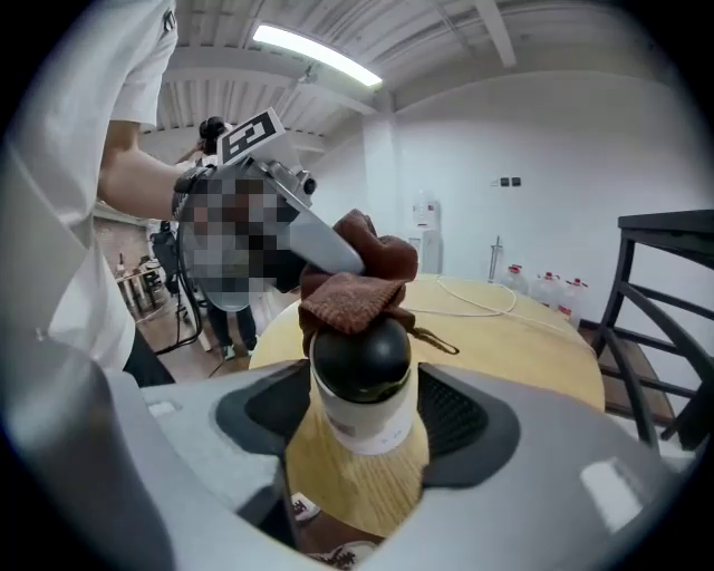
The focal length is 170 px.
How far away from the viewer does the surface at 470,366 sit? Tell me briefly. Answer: Looking through the camera, the surface at 470,366 is about 17.3 centimetres away.
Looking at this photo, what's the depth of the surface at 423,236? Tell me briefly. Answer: Looking through the camera, the surface at 423,236 is about 176.7 centimetres away.
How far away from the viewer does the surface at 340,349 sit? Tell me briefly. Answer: The distance from the camera to the surface at 340,349 is 8.2 centimetres.
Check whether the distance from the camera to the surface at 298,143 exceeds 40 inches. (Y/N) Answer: Y
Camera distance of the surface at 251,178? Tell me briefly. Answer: The surface at 251,178 appears at a camera distance of 10.8 centimetres.
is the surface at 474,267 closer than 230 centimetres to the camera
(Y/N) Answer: Y
